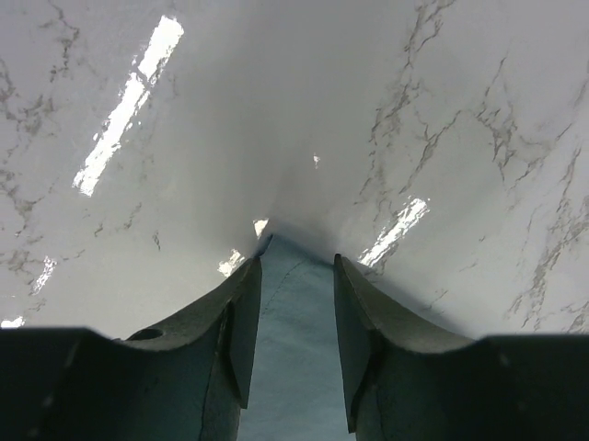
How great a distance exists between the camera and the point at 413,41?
12.0 cm

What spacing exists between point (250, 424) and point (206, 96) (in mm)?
193

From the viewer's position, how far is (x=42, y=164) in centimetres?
12.1

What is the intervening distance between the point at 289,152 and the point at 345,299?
0.057 metres

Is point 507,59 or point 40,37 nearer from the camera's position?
point 40,37

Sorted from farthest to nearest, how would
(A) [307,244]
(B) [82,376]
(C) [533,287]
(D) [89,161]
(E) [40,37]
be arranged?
(C) [533,287] → (A) [307,244] → (D) [89,161] → (E) [40,37] → (B) [82,376]

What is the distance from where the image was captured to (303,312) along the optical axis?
0.578ft

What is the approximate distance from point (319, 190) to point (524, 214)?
100 mm

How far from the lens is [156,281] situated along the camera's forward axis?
153mm

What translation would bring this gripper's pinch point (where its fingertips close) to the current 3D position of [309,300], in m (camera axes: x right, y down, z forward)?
(0.007, 0.019, 0.023)

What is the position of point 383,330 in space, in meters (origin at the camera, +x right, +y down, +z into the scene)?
(0.018, 0.023, 0.077)

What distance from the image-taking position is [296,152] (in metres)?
0.133

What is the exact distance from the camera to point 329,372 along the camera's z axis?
204mm

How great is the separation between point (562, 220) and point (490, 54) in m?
0.096

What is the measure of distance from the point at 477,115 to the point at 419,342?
0.344 ft

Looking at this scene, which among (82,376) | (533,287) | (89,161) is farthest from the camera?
(533,287)

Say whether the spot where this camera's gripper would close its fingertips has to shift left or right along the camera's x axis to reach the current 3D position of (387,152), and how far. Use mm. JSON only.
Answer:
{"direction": "right", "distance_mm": 36}

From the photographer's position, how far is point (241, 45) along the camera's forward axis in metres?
0.112

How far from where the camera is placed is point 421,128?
136mm

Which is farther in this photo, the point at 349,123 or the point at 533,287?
the point at 533,287

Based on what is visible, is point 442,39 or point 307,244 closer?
point 442,39

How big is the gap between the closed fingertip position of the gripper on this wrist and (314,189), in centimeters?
3.3

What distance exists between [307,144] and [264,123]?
18mm

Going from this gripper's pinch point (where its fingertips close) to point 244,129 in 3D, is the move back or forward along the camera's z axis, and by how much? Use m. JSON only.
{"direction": "back", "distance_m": 0.024}

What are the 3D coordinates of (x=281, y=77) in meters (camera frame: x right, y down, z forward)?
(-0.006, -0.048, 0.119)

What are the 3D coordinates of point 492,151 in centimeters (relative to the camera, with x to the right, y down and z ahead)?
(7.9, -2.9, 14.6)

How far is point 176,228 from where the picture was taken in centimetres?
14.1
